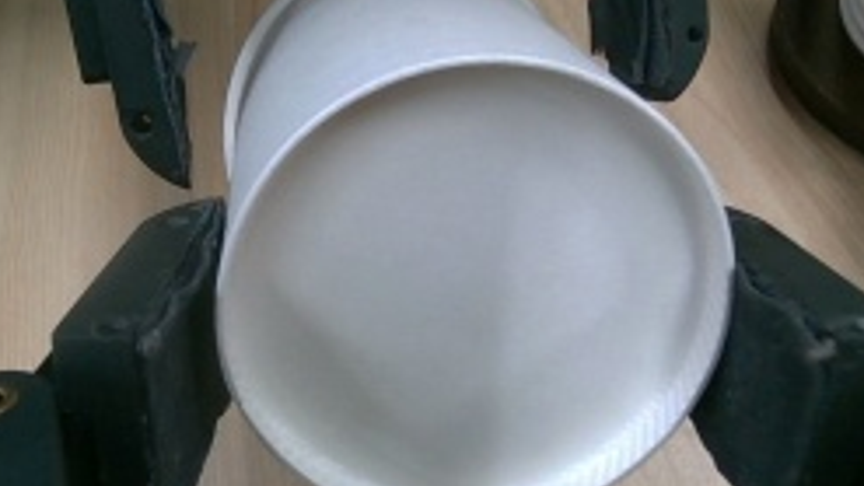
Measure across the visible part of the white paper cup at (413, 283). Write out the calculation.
Actual span ≈ 5.1 cm
Edge pixels: (271, 443), (604, 70)
Span in the image = √((604 - 271)² + (443 - 70)²) = 500 px
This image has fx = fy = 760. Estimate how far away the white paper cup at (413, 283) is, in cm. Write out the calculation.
Depth = focal length · actual span / span in the image = 760 · 5.1 / 500 = 7.8 cm
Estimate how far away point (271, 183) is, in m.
0.08
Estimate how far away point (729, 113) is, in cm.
22.3
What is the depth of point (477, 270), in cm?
8.0
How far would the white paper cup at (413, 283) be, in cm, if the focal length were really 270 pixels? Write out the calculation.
Depth = focal length · actual span / span in the image = 270 · 5.1 / 500 = 2.8 cm
